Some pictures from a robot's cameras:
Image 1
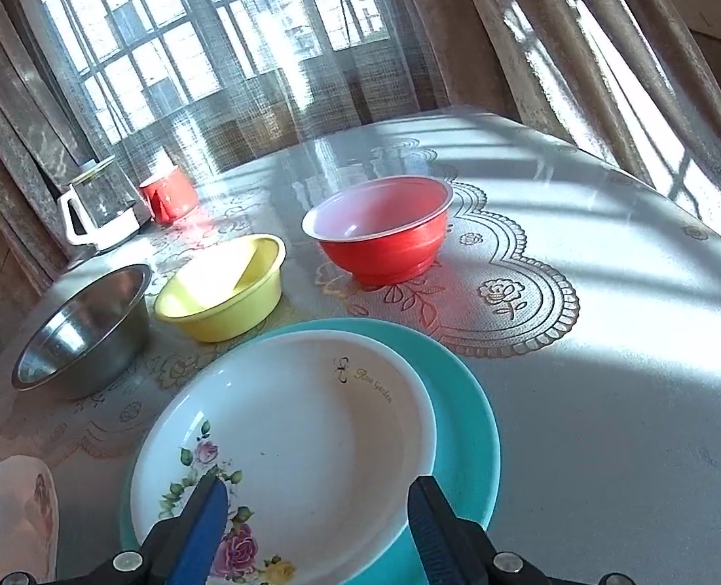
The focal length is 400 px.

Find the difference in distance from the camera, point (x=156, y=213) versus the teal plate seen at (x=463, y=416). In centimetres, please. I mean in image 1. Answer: I'd say 45.9 cm.
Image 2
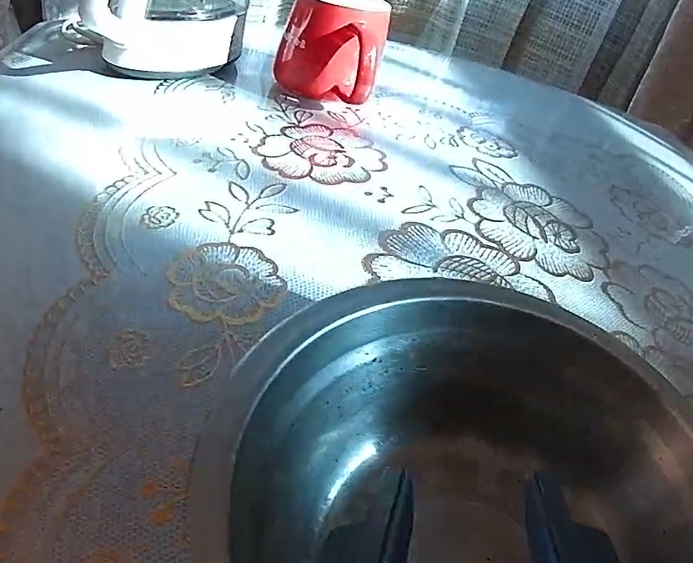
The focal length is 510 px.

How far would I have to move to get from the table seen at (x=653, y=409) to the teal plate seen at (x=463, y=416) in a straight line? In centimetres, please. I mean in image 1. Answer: Best guess: 10.6 cm.
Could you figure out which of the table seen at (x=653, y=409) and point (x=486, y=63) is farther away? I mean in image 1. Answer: Point (x=486, y=63) is deeper.
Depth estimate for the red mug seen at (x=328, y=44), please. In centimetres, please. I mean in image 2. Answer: Estimated at 37.2 cm.
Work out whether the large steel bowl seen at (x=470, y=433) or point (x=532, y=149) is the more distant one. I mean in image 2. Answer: Probably point (x=532, y=149).
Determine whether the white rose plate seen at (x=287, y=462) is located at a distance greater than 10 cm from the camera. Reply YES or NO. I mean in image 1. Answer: YES
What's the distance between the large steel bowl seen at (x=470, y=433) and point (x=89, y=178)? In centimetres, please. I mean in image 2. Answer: About 25.3 cm, straight-line.
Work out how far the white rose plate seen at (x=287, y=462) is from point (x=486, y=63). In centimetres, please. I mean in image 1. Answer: The distance is about 103.2 cm.
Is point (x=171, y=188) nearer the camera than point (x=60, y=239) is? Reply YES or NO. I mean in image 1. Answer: YES
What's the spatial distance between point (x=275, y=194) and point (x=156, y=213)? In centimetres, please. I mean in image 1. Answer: Looks like 23.7 cm.
